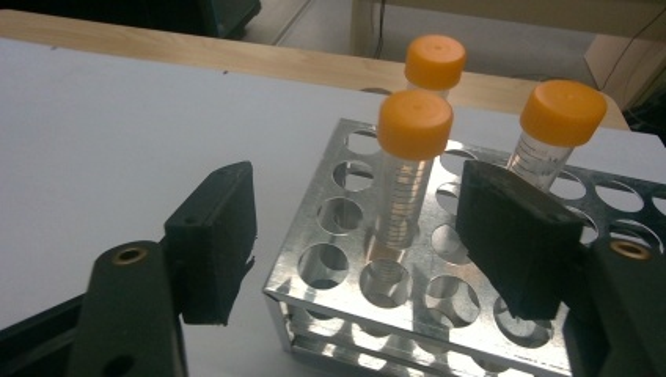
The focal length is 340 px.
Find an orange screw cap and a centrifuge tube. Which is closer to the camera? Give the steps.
Orange screw cap: pixel (435, 60), depth ~ 11.8 cm
Centrifuge tube: pixel (563, 113), depth ~ 9.8 cm
Compare the depths: 9.8 < 11.8
Answer: centrifuge tube
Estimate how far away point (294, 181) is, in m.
0.250
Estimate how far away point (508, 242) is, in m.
0.077
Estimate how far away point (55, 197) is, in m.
0.235
